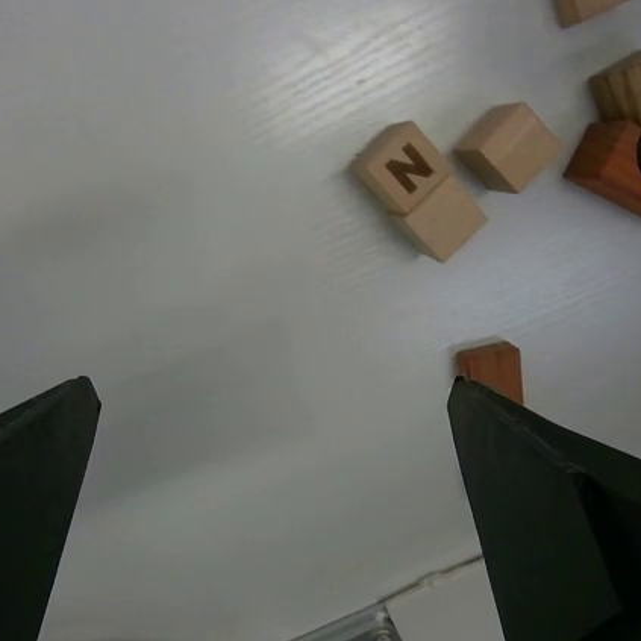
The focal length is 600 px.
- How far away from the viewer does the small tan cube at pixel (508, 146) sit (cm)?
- Roughly 26.7 cm.
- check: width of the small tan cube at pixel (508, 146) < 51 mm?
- yep
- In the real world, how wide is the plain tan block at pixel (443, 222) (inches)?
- 1.3 in, roughly.
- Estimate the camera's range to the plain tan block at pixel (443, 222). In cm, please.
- It's roughly 27.2 cm from the lens.
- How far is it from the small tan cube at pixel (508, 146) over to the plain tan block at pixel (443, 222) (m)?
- That's roughly 0.044 m.
